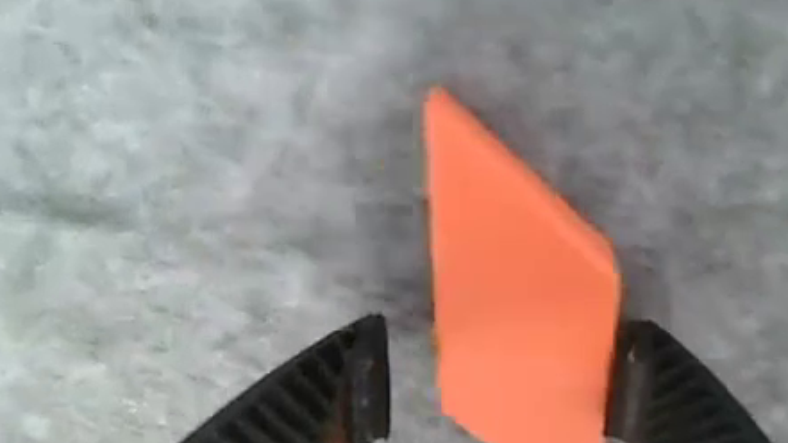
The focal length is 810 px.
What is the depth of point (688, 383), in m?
0.108
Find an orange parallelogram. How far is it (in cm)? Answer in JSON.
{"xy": [526, 277], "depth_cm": 11.6}
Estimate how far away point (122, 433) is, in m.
0.141
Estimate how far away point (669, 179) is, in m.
0.116
